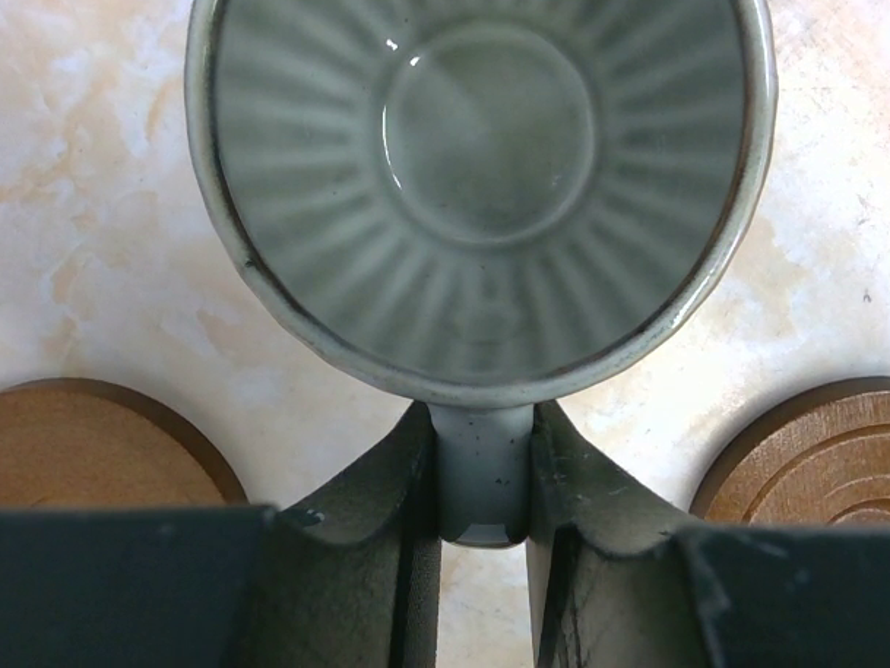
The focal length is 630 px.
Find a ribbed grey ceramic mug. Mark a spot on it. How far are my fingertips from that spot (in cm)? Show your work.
Where the fingertips would meet: pixel (486, 399), depth: about 14.9 cm
Ribbed grey ceramic mug: pixel (482, 130), depth: about 15.5 cm
Forward = object depth - fingertip depth = 15.5 - 14.9 = 0.6 cm
Right of the fingertips: about -0.1 cm
Down from the fingertips: about -6.5 cm
Total distance = sqrt(forward^2 + right^2 + down^2) = sqrt(0.6^2 + (-0.1)^2 + (-6.5)^2) = 6.5 cm
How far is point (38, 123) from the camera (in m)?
0.176
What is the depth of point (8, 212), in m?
0.181
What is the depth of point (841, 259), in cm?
17.7
